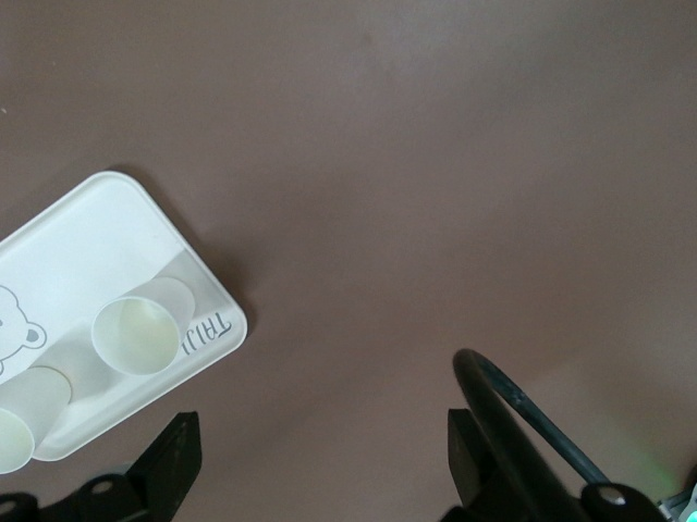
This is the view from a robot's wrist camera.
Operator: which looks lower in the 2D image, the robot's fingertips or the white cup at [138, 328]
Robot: The robot's fingertips
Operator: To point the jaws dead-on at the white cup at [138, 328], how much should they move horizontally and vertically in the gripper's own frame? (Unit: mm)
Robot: Left 189 mm, down 31 mm
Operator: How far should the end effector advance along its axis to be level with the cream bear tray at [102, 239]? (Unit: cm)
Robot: ~26.2 cm
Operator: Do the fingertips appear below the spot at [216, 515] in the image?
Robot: No
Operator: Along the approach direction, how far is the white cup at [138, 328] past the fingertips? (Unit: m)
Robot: ~0.235 m
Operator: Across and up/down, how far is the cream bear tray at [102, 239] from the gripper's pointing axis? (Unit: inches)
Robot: Left 9.2 in, up 2.1 in
